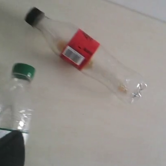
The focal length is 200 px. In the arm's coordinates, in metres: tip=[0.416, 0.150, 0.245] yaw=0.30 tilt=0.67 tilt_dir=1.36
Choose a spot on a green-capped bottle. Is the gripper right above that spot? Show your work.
Green-capped bottle: at (5, 111)
Spot straight below the gripper: (53, 136)
Gap right in the picture: about -0.076 m
Gap up in the picture: about 0.039 m
Picture right, in the arm's axes = (cos(yaw), sin(yaw)) = (cos(0.30), sin(0.30)) = (0.955, 0.296)
Picture up, in the arm's axes = (-sin(yaw), cos(yaw)) = (-0.296, 0.955)
Move = gap right * picture right + gap up * picture up = -0.076 * (0.955, 0.296) + 0.039 * (-0.296, 0.955) = (-0.084, 0.015) m
New position = tip + move = (0.416, 0.150) + (-0.084, 0.015) = (0.332, 0.165) m
Distance to move = sqrt((-0.084)^2 + 0.015^2) = 0.085 m
Lined up (within 0.02 m)? 0.085 >= 0.02, so no
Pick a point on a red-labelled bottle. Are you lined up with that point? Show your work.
Red-labelled bottle: at (84, 57)
Spot straight below the gripper: (53, 136)
Gap right in the picture: about 0.036 m
Gap up in the picture: about 0.132 m
Picture right, in the arm's axes = (cos(yaw), sin(yaw)) = (cos(0.30), sin(0.30)) = (0.955, 0.296)
Picture up, in the arm's axes = (-sin(yaw), cos(yaw)) = (-0.296, 0.955)
Move = gap right * picture right + gap up * picture up = 0.036 * (0.955, 0.296) + 0.132 * (-0.296, 0.955) = (-0.005, 0.137) m
New position = tip + move = (0.416, 0.150) + (-0.005, 0.137) = (0.411, 0.287) m
Distance to move = sqrt((-0.005)^2 + 0.137^2) = 0.137 m
Lined up (within 0.02 m)? 0.137 >= 0.02, so no
